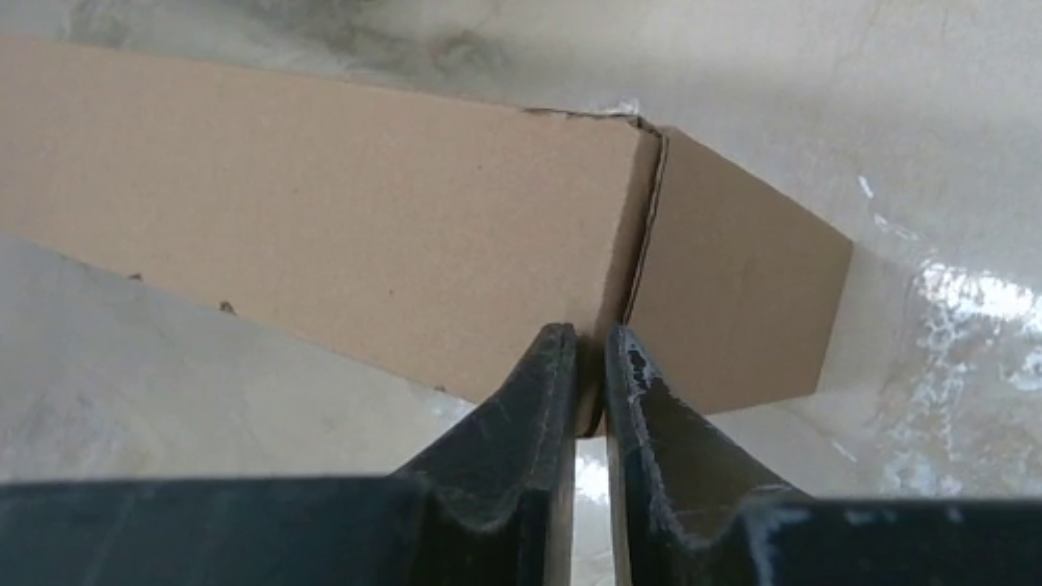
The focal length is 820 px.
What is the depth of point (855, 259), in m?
0.311
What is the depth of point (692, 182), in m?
0.171
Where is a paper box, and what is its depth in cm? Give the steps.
Location: (405, 230)
Edges: (370, 362), (406, 91)
Apparent size = √((406 - 370)² + (362 - 91)²) = 273 px
Actual size ≈ 5.9 cm
Distance from the camera = focal length · actual size / apparent size = 820 · 5.9 / 273 = 17.7 cm
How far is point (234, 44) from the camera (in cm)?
49.5
